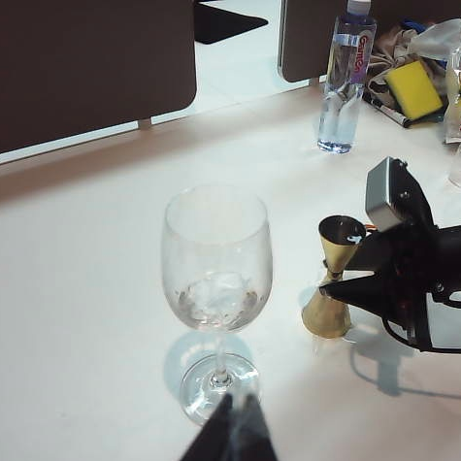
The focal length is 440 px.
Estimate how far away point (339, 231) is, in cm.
40.7
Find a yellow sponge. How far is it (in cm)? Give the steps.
Pixel: (410, 82)
Edge pixels: (401, 67), (426, 114)
Apparent span = sqrt((426 - 401)^2 + (114 - 67)^2) = 53 px
Real span: about 10.2 cm
Distance from the camera = focal length * real span / apparent span = 440 * 10.2 / 53 = 84.7 cm
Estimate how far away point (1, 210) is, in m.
0.578
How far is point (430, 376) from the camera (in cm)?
42.9
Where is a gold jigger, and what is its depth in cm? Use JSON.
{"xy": [325, 314], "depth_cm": 44.7}
